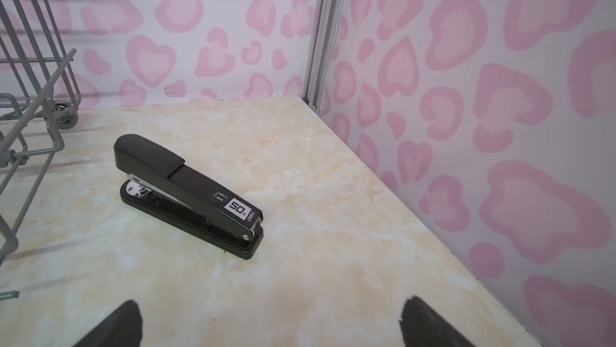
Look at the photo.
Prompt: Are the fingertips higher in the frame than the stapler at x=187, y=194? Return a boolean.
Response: False.

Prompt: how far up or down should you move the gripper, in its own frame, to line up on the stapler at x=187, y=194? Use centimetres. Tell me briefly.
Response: It's 3.0 cm down in the gripper's frame.

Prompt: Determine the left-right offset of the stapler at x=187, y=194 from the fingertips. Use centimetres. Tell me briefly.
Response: Something like 6.6 cm left.

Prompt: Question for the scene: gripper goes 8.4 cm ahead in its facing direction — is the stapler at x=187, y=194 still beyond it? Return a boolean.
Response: True

